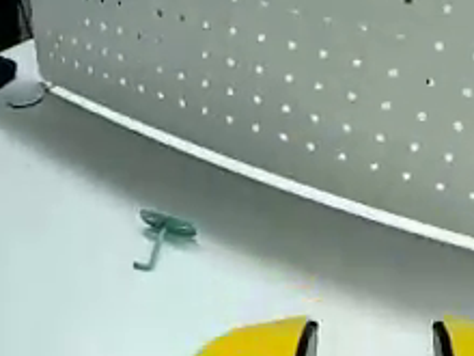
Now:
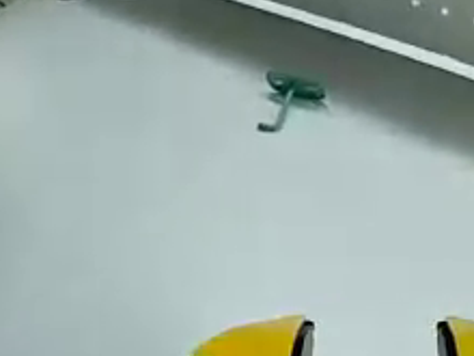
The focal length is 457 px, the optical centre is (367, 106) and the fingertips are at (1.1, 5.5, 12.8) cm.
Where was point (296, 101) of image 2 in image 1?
[169, 238]
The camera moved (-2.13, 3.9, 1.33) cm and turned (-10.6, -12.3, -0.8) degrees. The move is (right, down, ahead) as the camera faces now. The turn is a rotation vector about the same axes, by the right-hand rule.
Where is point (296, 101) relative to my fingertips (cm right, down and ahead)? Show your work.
Match in image 1: (169, 238)
Lens distortion: too large to triangulate
Estimated depth ≈ 32.4 cm
Right of the camera = (x - centre x) × depth / focal length = (296 - 367) × 32.4 / 457 = -5.0 cm
Down from the camera = (y - centre y) × depth / focal length = (101 - 106) × 32.4 / 457 = -0.4 cm
Offset = (right, down, depth) - fingertips = (-5.0, -0.4, 32.4) - (1.1, 5.5, 12.8) = (-6.1, -5.9, 19.6) cm
Would the fingertips close on that exact spot? no
